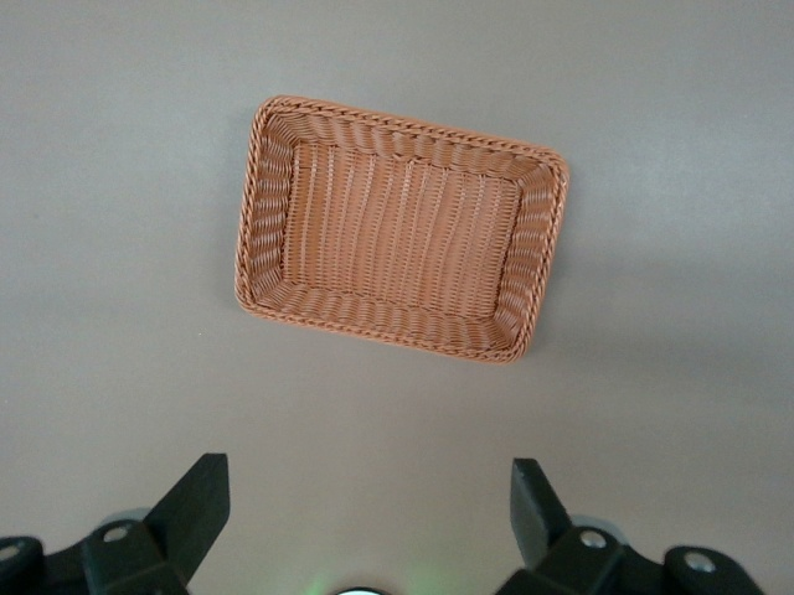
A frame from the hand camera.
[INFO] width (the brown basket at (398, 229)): 0.242 meters
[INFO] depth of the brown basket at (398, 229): 0.585 meters
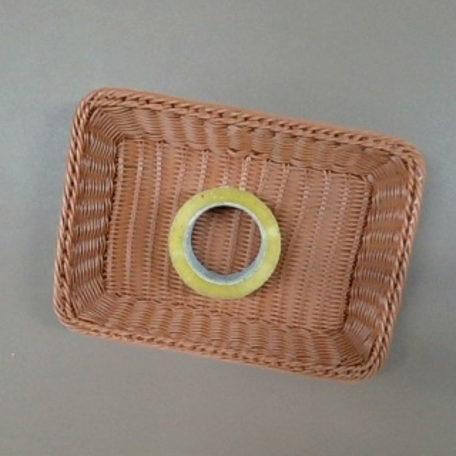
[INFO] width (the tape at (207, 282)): 0.116 meters
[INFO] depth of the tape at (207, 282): 0.587 meters
